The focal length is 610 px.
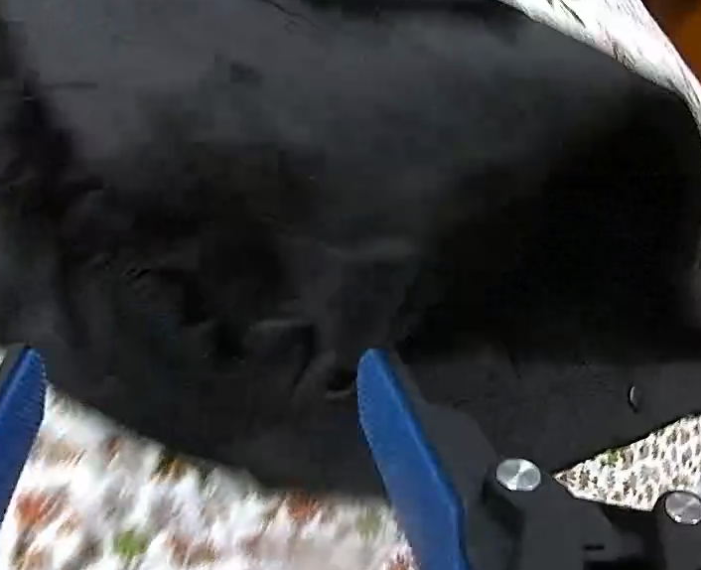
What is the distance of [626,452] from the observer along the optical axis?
0.37m

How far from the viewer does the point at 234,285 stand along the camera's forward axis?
21.2 centimetres

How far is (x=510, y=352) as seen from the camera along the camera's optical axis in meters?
0.31

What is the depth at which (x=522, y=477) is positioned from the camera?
82mm

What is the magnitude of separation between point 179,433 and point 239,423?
2.2cm

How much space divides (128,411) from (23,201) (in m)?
0.08

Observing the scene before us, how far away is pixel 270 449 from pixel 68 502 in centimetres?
7.4

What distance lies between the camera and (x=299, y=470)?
0.22m

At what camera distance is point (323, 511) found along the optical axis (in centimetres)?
22.6

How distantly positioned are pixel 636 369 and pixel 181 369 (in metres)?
0.31

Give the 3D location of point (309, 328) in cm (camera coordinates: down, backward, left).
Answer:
(1.6, -22.3, 1.5)

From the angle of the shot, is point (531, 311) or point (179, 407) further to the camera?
point (531, 311)

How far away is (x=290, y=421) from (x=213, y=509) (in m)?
0.04

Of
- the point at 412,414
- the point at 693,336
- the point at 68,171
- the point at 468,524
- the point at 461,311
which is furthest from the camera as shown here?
the point at 693,336

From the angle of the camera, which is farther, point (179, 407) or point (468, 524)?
point (179, 407)

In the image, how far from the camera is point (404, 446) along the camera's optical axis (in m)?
0.10

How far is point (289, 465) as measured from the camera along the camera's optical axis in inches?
8.53

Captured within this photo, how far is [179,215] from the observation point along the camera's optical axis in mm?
201

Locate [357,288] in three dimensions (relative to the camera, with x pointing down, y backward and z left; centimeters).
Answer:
(0.1, -22.5, -0.3)

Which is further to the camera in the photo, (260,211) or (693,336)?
(693,336)

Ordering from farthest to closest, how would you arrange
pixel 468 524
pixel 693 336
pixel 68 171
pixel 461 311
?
pixel 693 336
pixel 461 311
pixel 68 171
pixel 468 524

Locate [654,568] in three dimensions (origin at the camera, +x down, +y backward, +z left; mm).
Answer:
(39, -70, -44)
